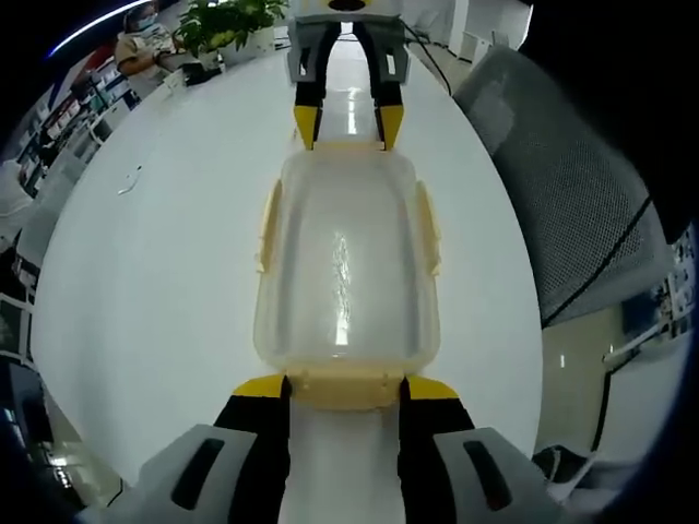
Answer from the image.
**Question:** which one is more distant the white tabletop seen at x=165, y=251 or pixel x=483, y=404
**Answer:** white tabletop seen at x=165, y=251

**Question:** which one is more distant the side latches seen at x=265, y=225 or pixel x=201, y=212
**Answer:** pixel x=201, y=212

**Question:** which one is more distant pixel x=400, y=182 or the container seen at x=347, y=268
**Answer:** pixel x=400, y=182

**Question:** which one is more distant pixel x=393, y=207 or pixel x=185, y=233
**Answer:** pixel x=185, y=233

**Question:** How far off is pixel x=476, y=389 from whoever took this picture? Give it in millimeters. Digits only.
**Answer:** 150

**Question:** dist the side latches seen at x=265, y=225 to the white tabletop seen at x=165, y=251? Give it in millimeters. Digits only.
**Answer:** 167

**Question:** I need to know if pixel x=478, y=350 is closer than 70 mm to the camera. Write 1 for yes and 0 for no.
**Answer:** 0

**Question:** Could you tell me how far apart the container seen at x=347, y=268 and pixel x=201, y=212 really are? Give it in millimeters. Digits only.
**Answer:** 184

